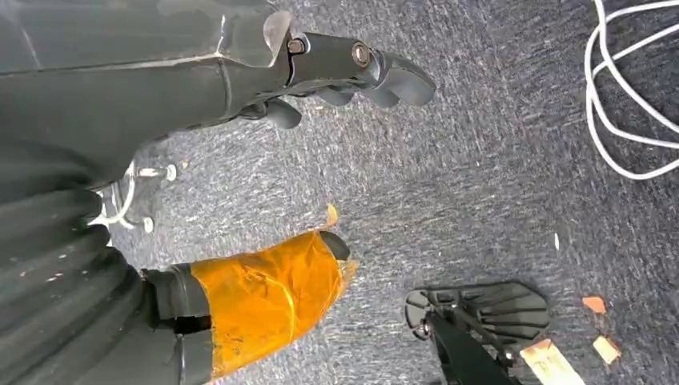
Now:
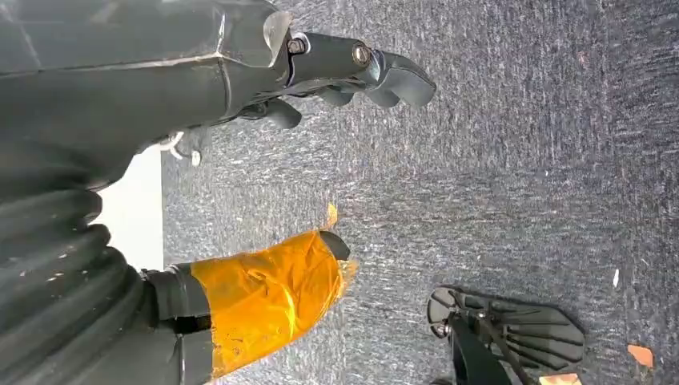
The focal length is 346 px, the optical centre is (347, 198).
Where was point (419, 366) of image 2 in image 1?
[411, 374]
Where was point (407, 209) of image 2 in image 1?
[365, 225]
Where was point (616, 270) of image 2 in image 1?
[555, 234]
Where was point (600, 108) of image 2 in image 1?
[505, 100]
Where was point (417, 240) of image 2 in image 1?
[381, 252]
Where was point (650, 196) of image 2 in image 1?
[563, 164]
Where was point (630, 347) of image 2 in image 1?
[584, 300]
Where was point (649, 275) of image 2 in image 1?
[581, 231]
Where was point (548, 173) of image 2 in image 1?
[479, 163]
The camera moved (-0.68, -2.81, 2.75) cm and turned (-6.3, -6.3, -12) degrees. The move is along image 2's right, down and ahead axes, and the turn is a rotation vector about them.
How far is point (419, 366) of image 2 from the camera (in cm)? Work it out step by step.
Same point in image 1: (411, 374)
Lens distortion: small
Corrected for the turn = (411, 374) rotated by (6.3, 6.3, 12) degrees = (413, 345)
Shift in y = 345 - 366 = -21 px
Pixels from centre = 345 - 198 = 147 px
Depth = (focal length × move down - pixels from centre × move ahead) / shift = (346 × (-2.81) - 147 × 2.75) / (-21) = (-972.26 - 404.25) / (-21) = -1376.51 / (-21) = 65.5 cm
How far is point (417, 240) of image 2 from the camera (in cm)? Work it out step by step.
Same point in image 1: (381, 252)
Lens distortion: small
Corrected for the turn = (381, 252) rotated by (6.3, 6.3, 12) degrees = (411, 224)
Shift in y = 224 - 240 = -16 px
Pixels from centre = 224 - 198 = 26 px
Depth = (focal length × move down - pixels from centre × move ahead) / shift = (346 × (-2.81) - 26 × 2.75) / (-16) = (-972.26 - 71.5) / (-16) = -1043.76 / (-16) = 65.2 cm
